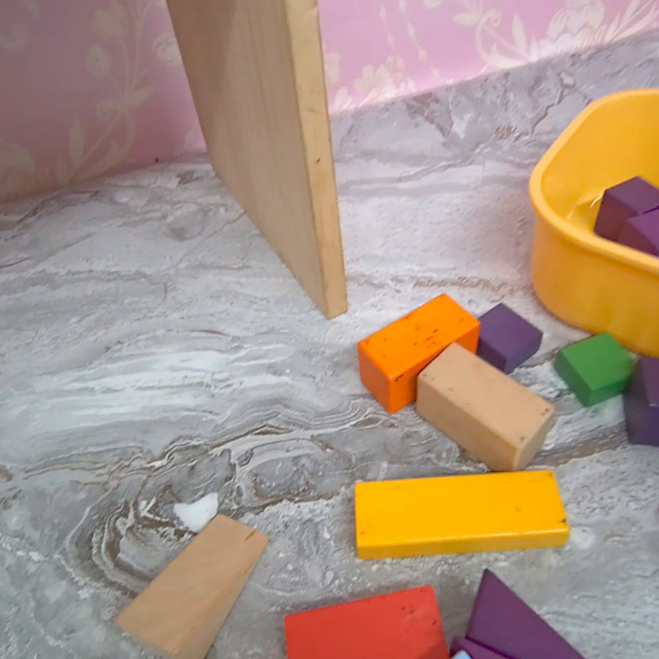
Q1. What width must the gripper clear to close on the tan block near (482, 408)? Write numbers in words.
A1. four centimetres

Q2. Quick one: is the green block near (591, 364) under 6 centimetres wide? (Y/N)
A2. Y

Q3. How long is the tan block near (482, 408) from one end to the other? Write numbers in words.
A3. six centimetres

